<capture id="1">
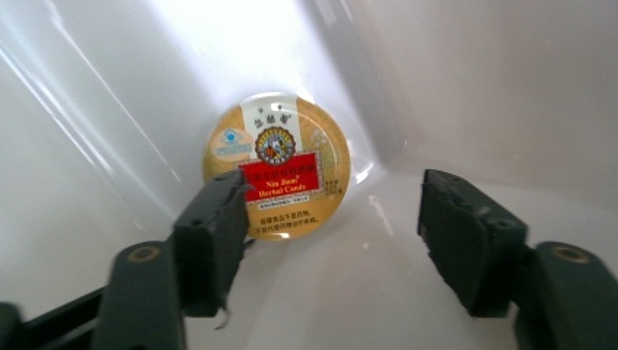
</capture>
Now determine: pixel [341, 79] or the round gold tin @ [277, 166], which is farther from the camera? Between pixel [341, 79] and the round gold tin @ [277, 166], the more distant from the lens is pixel [341, 79].
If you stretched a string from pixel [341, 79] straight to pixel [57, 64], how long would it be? Straight-line distance, pixel [341, 79] to pixel [57, 64]: 0.138 m.
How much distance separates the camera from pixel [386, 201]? In this image, the depth of pixel [386, 201] is roughly 0.180 m.
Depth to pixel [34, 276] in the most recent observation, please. The picture puts pixel [34, 276] in the most recent observation at a depth of 0.159 m.
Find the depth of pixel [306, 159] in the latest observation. From the lens, pixel [306, 159] in the latest observation is about 0.151 m away.
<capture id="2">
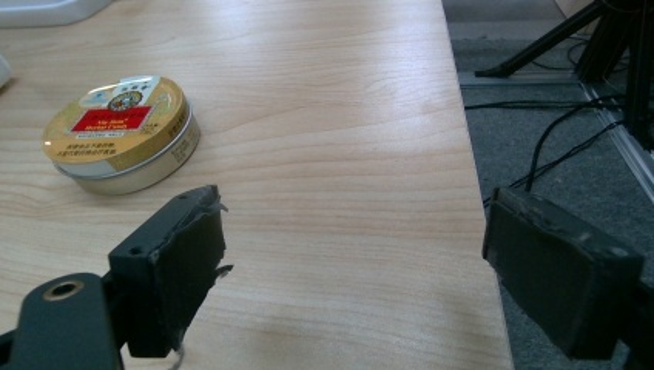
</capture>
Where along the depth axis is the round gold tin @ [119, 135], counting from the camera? The distance from the camera to the round gold tin @ [119, 135] is 0.158 m.
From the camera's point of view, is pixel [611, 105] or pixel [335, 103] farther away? Looking at pixel [335, 103] and pixel [611, 105], the one further back is pixel [611, 105].
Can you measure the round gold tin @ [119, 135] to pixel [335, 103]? A string stretched from the round gold tin @ [119, 135] to pixel [335, 103] would measure 0.112 m.
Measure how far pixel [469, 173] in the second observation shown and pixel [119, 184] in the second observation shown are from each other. Straight-line distance, pixel [469, 173] in the second observation shown to pixel [119, 184] in the second observation shown: 0.164 m.
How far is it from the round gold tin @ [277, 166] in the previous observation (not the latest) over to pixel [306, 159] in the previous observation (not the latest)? The actual distance between the round gold tin @ [277, 166] in the previous observation (not the latest) and pixel [306, 159] in the previous observation (not the latest) is close to 0.014 m.
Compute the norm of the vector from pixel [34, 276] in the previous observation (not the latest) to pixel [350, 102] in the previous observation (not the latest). The direct distance between pixel [34, 276] in the previous observation (not the latest) and pixel [350, 102] in the previous observation (not the latest) works out to 0.188 m.
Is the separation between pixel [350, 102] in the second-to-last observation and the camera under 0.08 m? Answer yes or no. no
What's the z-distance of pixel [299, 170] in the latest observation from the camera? Pixel [299, 170] in the latest observation appears at a camera distance of 0.163 m.
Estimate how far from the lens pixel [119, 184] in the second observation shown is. Pixel [119, 184] in the second observation shown is at a depth of 0.160 m.
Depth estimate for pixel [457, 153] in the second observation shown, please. Pixel [457, 153] in the second observation shown appears at a camera distance of 0.159 m.
